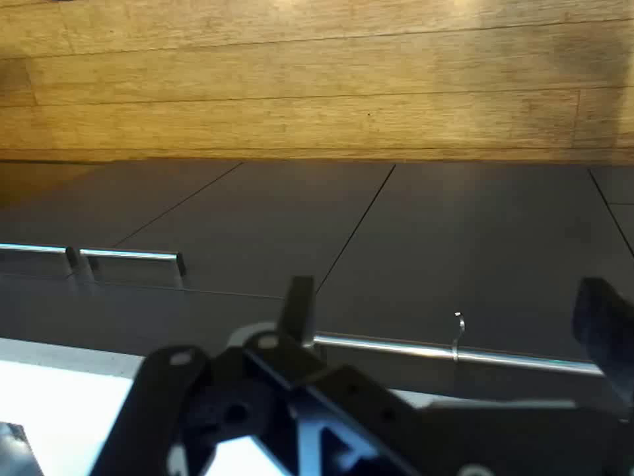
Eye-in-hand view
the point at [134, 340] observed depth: 64 cm
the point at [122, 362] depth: 56 cm
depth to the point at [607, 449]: 8 cm
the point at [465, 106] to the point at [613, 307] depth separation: 104 cm
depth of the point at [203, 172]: 130 cm
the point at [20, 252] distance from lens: 93 cm
